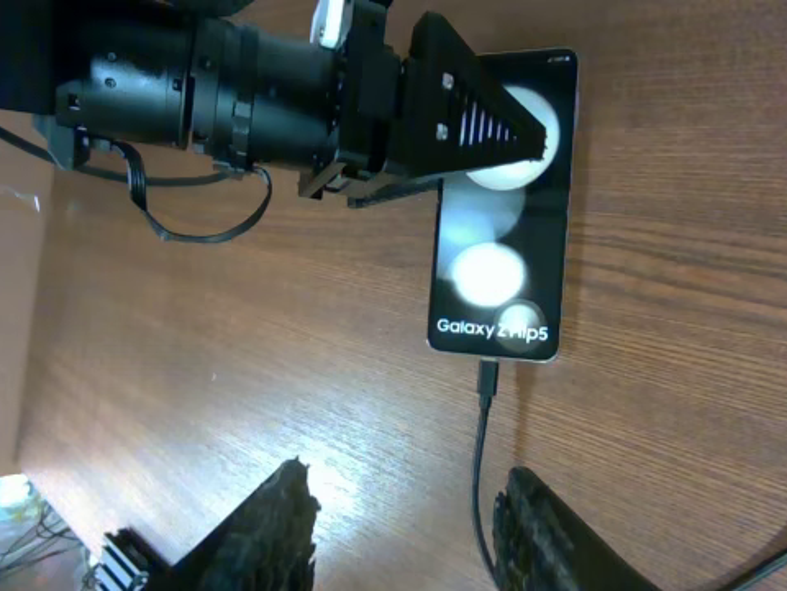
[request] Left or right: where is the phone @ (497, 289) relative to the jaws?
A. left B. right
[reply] B
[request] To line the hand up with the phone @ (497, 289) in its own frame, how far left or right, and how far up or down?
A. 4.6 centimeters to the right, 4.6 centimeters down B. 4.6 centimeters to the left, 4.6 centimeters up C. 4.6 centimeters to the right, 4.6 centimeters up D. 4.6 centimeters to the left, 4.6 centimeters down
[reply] A
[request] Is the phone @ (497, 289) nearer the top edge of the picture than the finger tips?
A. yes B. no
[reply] A
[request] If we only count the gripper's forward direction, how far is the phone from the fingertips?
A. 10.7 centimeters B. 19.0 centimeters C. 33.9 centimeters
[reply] B
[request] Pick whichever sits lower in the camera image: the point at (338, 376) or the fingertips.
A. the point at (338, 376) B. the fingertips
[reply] B
